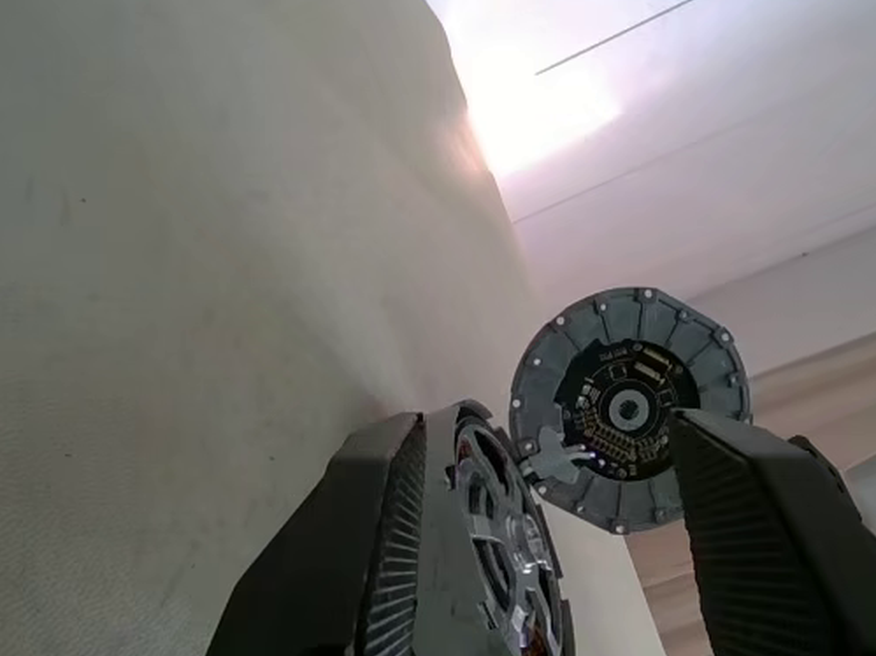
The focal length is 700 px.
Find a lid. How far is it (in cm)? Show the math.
Pixel: (631, 353)
Edge pixels: (553, 504), (690, 309)
Apparent span = √((690 - 553)² + (504 - 309)²) = 238 px
True span ≈ 7.9 cm
Depth = focal length · true span / apparent span = 700 · 7.9 / 238 = 23.2 cm
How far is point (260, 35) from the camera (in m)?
0.272
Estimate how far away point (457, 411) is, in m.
0.212
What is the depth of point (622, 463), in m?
0.228
